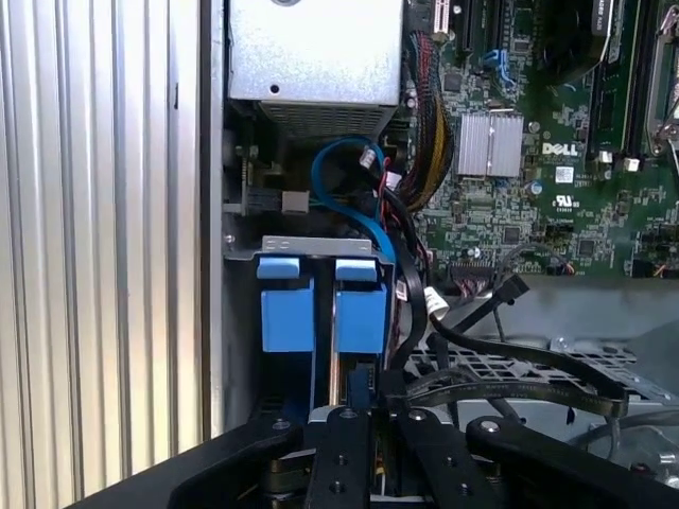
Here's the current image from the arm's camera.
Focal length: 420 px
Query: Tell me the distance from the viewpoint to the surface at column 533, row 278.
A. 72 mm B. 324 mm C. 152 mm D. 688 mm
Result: B. 324 mm
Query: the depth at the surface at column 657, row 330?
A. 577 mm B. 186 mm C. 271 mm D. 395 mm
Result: C. 271 mm
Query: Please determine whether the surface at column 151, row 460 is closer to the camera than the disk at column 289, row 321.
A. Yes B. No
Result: B. No
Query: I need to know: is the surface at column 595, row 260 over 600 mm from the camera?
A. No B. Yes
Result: A. No
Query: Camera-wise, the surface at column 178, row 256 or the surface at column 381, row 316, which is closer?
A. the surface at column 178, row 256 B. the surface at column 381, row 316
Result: B. the surface at column 381, row 316
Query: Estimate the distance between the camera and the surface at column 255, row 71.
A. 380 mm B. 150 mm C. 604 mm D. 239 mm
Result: B. 150 mm
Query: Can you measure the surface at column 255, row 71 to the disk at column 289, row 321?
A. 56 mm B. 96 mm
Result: B. 96 mm
